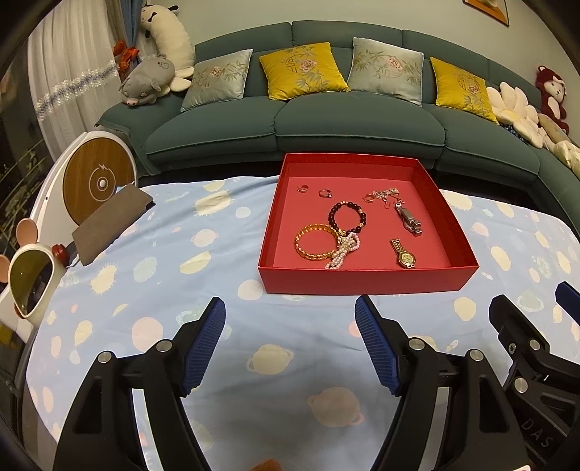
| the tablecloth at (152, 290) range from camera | 25.6 cm. |
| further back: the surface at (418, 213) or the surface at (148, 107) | The surface at (148, 107). |
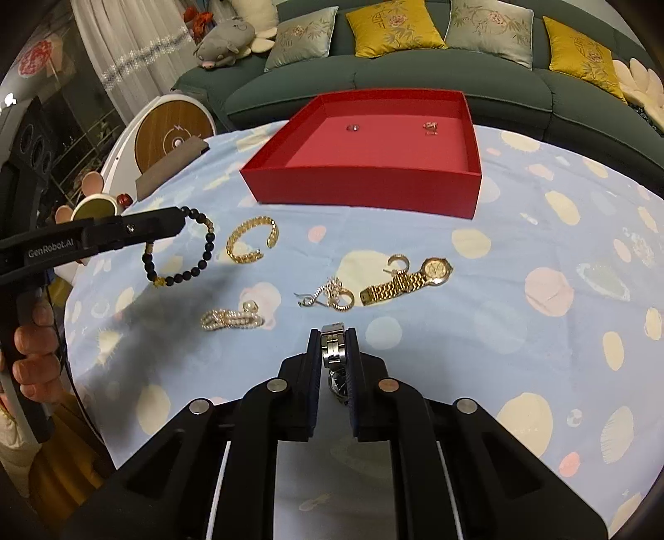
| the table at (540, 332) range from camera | 13.0 cm. |
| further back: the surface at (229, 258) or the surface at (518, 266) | The surface at (229, 258). |
